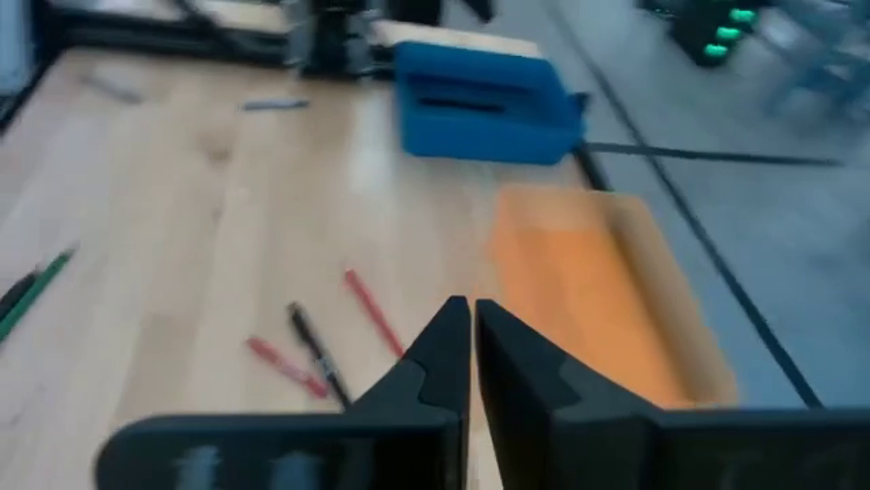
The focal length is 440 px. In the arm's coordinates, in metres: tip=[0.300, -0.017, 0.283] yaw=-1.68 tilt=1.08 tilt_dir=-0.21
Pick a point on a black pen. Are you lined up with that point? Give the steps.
Black pen: pixel (301, 324)
Where the gripper would land if lowered straight down: below the image
Error right in the image ≈ -0.083 m
Error up in the image ≈ 0.151 m
Image right, in the arm's axes = (cos(yaw), sin(yaw)) = (cos(-1.68), sin(-1.68)) = (-0.109, -0.994)
Image up, in the arm's axes = (-sin(yaw), cos(yaw)) = (0.994, -0.109)
Move = error right × image right + error up × image up = -0.083 × (-0.109, -0.994) + 0.151 × (0.994, -0.109) = (0.159, 0.066) m
Goal = tip + move = (0.300, -0.017) + (0.159, 0.066) = (0.459, 0.049) m
Length of the move = √(0.159² + 0.066²) = 0.172 m
Lined up (within 0.02 m)? 0.172 ≥ 0.02, so no
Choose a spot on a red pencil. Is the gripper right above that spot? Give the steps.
Red pencil: pixel (267, 353)
Where the gripper would land if lowered straight down: below the image
Error right in the image ≈ -0.106 m
Error up in the image ≈ 0.120 m
Image right, in the arm's axes = (cos(yaw), sin(yaw)) = (cos(-1.68), sin(-1.68)) = (-0.109, -0.994)
Image up, in the arm's axes = (-sin(yaw), cos(yaw)) = (0.994, -0.109)
Move = error right × image right + error up × image up = -0.106 × (-0.109, -0.994) + 0.120 × (0.994, -0.109) = (0.131, 0.092) m
Goal = tip + move = (0.300, -0.017) + (0.131, 0.092) = (0.431, 0.075) m
Length of the move = √(0.131² + 0.092²) = 0.160 m
Lined up (within 0.02 m)? 0.160 ≥ 0.02, so no
